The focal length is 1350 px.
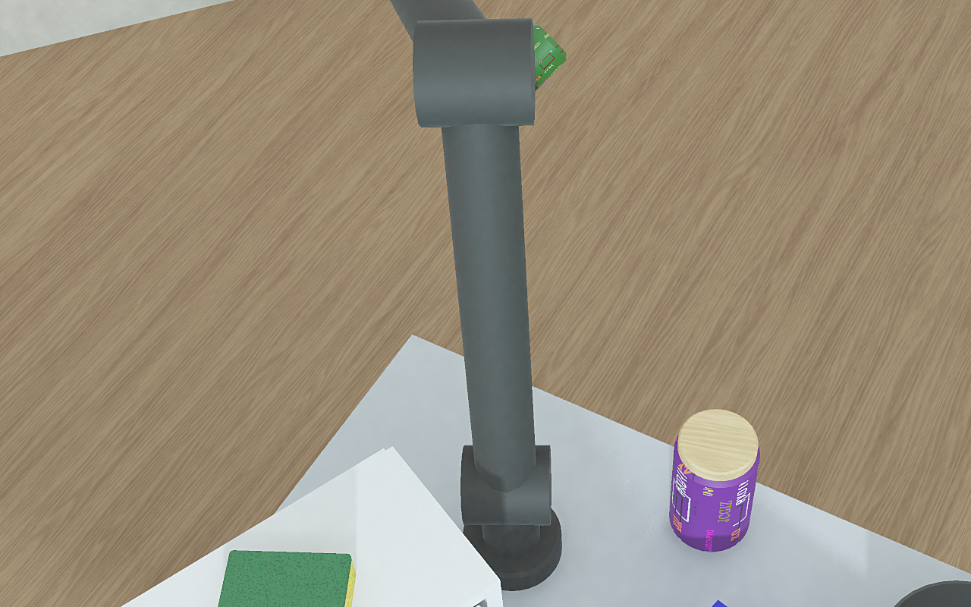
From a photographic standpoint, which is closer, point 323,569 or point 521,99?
point 521,99

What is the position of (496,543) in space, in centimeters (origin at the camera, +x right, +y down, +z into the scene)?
(1.1, 24.7, 139.1)

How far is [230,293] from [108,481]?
0.489 meters

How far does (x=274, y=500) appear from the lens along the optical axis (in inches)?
98.35

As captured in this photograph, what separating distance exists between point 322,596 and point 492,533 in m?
0.275

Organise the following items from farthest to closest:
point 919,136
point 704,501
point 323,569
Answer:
point 919,136 > point 704,501 > point 323,569

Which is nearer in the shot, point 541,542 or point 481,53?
point 481,53

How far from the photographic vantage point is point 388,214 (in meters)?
2.951

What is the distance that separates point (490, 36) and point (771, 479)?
5.378ft

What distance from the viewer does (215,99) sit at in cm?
323.5

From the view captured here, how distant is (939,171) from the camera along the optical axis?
2926 millimetres

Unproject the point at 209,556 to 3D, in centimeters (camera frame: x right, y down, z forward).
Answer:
(-24.9, 22.8, 122.0)

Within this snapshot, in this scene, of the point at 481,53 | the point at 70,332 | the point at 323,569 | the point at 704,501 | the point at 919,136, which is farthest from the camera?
the point at 919,136

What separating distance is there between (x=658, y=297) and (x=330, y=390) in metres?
0.688

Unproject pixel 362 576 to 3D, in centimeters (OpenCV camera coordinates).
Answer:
(-10.9, 24.1, 119.7)

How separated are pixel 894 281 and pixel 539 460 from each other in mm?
1622

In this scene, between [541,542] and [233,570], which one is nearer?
[233,570]

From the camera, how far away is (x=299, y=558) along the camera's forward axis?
1172 mm

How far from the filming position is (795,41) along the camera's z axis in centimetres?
323.2

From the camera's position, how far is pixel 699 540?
1416 mm

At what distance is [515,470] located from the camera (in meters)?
1.296

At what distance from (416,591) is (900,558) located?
54.7cm

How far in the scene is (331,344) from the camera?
272.7cm
